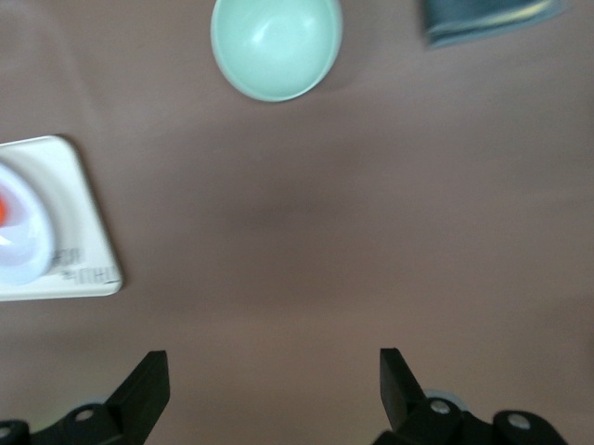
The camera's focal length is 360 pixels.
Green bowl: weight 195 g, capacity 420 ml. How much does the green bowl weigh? 195 g
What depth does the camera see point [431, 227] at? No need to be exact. roughly 18 in
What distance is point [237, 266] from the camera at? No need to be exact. roughly 21 in
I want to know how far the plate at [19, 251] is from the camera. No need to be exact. roughly 24 in
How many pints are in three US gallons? 24 US pints
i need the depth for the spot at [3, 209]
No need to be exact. roughly 23 in
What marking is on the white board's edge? Dark printed lettering
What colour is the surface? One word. Brown
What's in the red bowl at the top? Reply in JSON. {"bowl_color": "light green", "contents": "none, it looks empty"}
